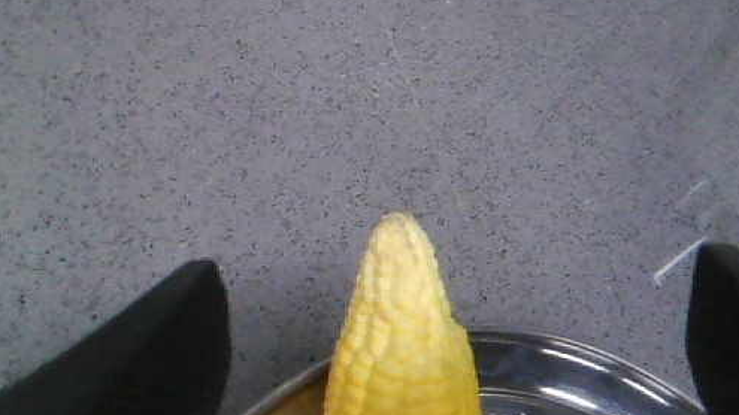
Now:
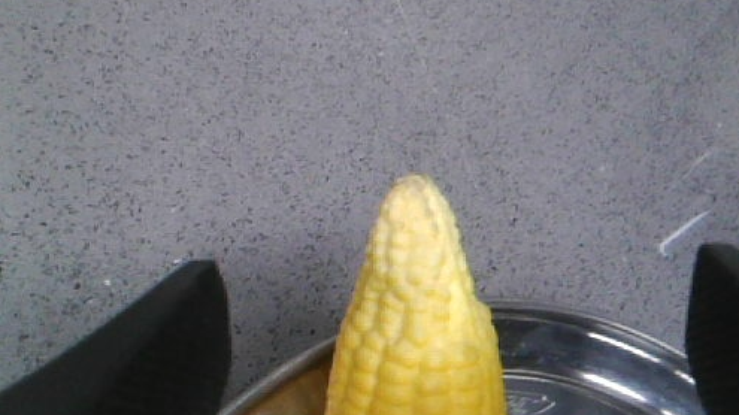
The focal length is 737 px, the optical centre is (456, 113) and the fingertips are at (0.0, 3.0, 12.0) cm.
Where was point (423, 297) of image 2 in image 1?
[406, 319]
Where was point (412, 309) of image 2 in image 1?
[397, 330]
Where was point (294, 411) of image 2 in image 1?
out of view
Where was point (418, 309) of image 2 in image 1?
[402, 330]
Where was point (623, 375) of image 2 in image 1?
[595, 394]
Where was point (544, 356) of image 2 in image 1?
[520, 375]
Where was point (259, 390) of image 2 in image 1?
[261, 406]
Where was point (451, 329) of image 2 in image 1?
[431, 347]
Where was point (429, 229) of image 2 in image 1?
[410, 259]
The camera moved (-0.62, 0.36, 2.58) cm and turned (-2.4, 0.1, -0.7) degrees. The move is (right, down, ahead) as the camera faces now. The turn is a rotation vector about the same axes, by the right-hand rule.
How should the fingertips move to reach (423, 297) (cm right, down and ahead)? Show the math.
Match in image 1: (406, 319)
Lens distortion: small
Corrected for the turn = (406, 319) rotated by (2.4, -0.1, 0.7) degrees = (403, 285)
Disparity in x = 403 - 423 = -20 px
Pixels from centre = 403 - 456 = -53 px
Depth = (focal length · move right - pixels from centre · move ahead) / disparity = (737 · (-0.62) - (-53) · 2.58) / (-20) = (-456.94 - (-136.74)) / (-20) = -320.2 / (-20) = 16.0 cm
Right of the camera = (x - centre x) · depth / focal length = (423 - 456) · 16.0 / 737 = -0.7 cm
Down from the camera = (y - centre y) · depth / focal length = (297 - 113) · 16.0 / 737 = 4.0 cm
From the fingertips = (right, down, depth) - fingertips = (-0.7, 4.0, 16.0) - (0.0, 3.0, 12.0) = (-0.7, 1.0, 4.0) cm
Would the fingertips close on that exact spot? no
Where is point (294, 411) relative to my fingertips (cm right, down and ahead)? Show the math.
Match in image 1: out of view, so can't triangulate
Depth by eye ≈ 17.4 cm
Right of the camera = (x - centre x) · depth / focal length = (294 - 456) · 17.4 / 737 = -3.8 cm
Down from the camera = (y - centre y) · depth / focal length = (411 - 113) · 17.4 / 737 = 7.0 cm
From the fingertips = (right, down, depth) - fingertips = (-3.8, 7.0, 17.4) - (0.0, 3.0, 12.0) = (-3.8, 4.0, 5.4) cm
Would the fingertips close on that exact spot? no
